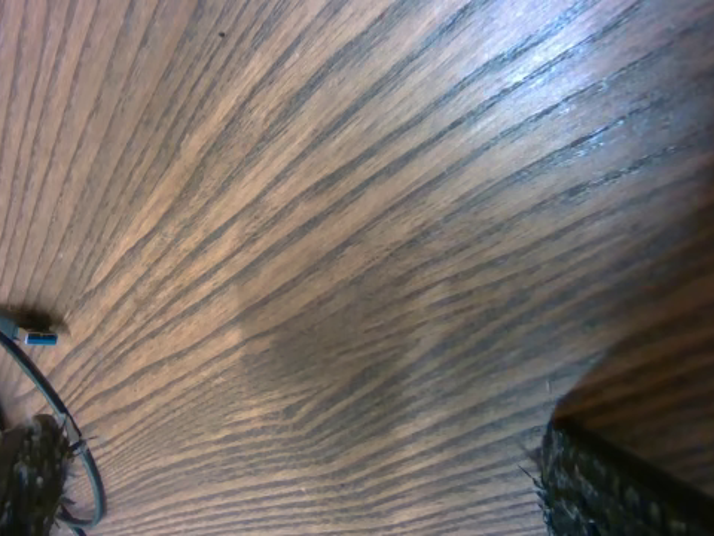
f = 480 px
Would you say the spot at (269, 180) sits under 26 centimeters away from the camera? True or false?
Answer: True.
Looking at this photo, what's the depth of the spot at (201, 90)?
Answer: 11.1 centimeters.
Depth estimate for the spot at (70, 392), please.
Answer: 21.2 centimeters.
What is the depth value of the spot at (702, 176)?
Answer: 7.4 centimeters.
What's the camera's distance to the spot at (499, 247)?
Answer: 9.1 centimeters.
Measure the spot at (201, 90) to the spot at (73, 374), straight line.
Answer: 15.7 centimeters.
